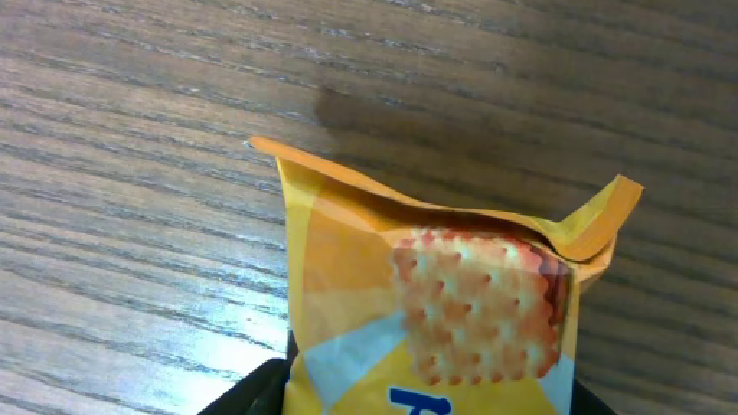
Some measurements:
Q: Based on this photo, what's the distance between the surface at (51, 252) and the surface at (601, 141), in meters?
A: approximately 0.118m
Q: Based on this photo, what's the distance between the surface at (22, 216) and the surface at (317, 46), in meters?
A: approximately 0.074m
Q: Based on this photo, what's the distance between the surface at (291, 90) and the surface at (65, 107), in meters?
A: approximately 0.048m
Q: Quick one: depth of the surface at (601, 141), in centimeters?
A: approximately 9.0cm
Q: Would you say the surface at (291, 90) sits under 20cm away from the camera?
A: yes
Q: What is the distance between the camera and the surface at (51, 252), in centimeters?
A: approximately 10.6cm
